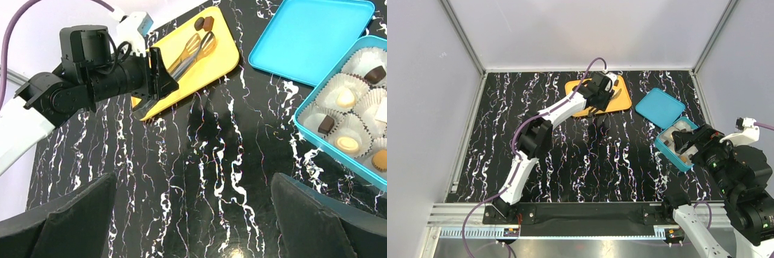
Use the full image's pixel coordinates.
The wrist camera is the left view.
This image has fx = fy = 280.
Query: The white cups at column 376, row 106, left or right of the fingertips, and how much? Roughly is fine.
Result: Right by 29cm.
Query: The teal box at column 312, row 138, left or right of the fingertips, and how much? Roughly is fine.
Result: Right by 19cm.
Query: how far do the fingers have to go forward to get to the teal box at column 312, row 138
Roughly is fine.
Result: 21cm.
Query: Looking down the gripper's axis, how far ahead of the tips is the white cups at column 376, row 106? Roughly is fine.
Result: 24cm.
